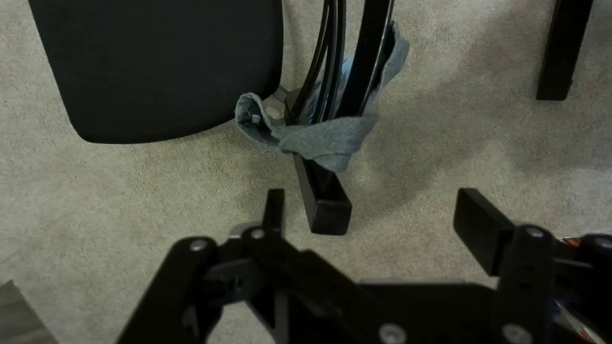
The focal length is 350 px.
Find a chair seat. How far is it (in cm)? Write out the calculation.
Position in the image: (158, 61)
Opposite edges: (53, 71), (280, 71)
Size in the image = 280 - 53 = 227 px
Actual size: about 40.7 cm
Depth = focal length * actual size / size in the image = 350 * 40.7 / 227 = 62.8 cm
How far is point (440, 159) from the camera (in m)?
1.11
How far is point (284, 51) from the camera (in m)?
1.04
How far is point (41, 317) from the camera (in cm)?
145.8
